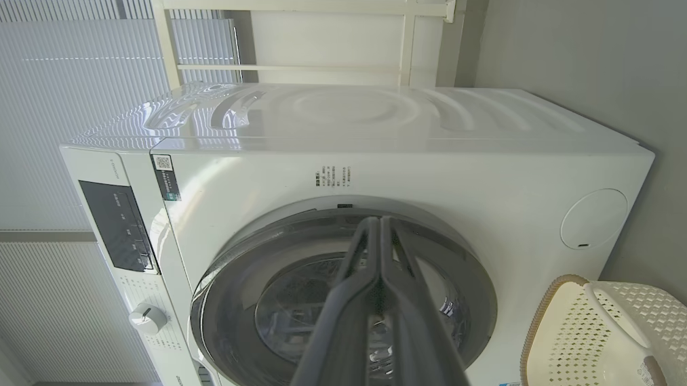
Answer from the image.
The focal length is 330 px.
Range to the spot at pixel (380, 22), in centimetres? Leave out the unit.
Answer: 101.1
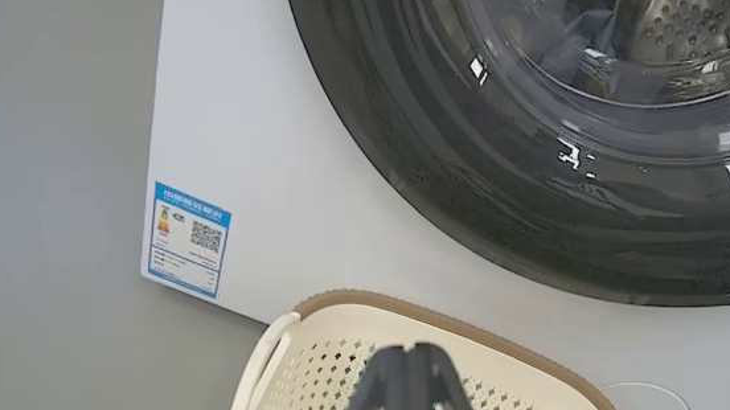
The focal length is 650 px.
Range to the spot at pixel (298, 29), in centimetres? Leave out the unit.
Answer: 40.1
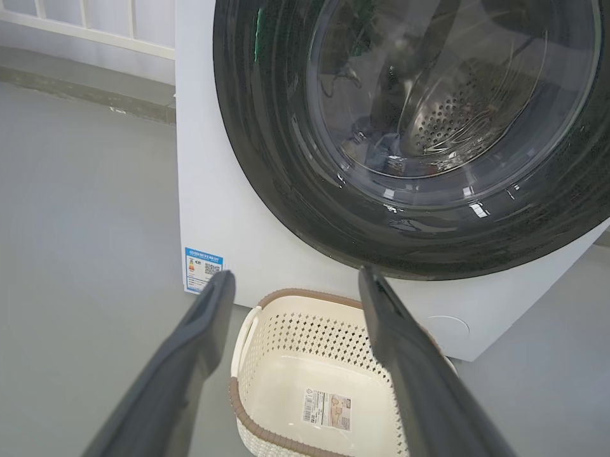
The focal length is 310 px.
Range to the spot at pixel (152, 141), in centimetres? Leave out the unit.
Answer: 99.3
